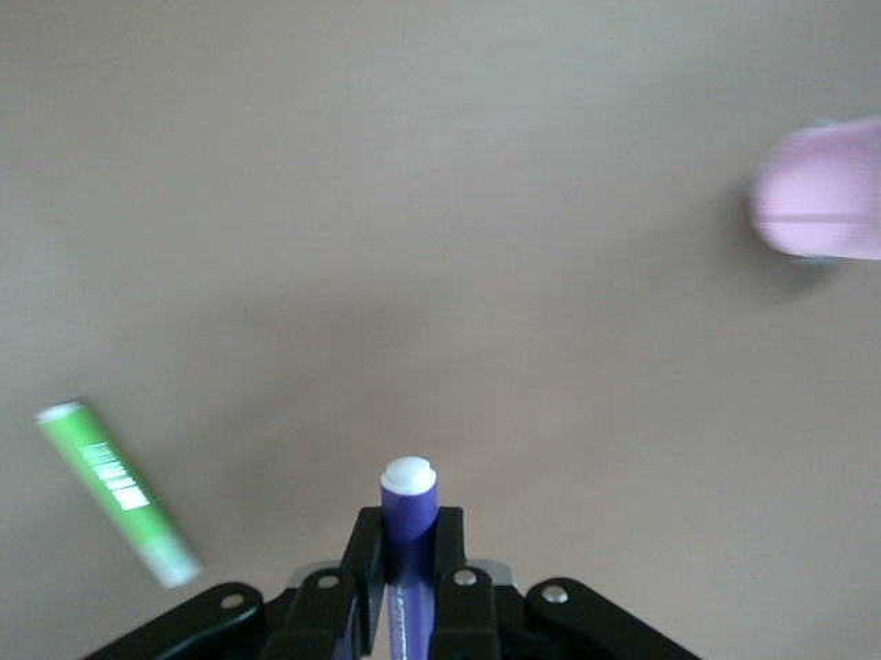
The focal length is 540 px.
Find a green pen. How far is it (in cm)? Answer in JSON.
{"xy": [119, 490], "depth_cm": 32.2}
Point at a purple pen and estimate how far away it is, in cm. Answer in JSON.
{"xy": [409, 512], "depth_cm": 14.2}
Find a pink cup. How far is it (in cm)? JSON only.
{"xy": [823, 206], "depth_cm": 29.9}
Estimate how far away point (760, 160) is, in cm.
34.2
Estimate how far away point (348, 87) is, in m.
0.298
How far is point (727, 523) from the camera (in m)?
0.400
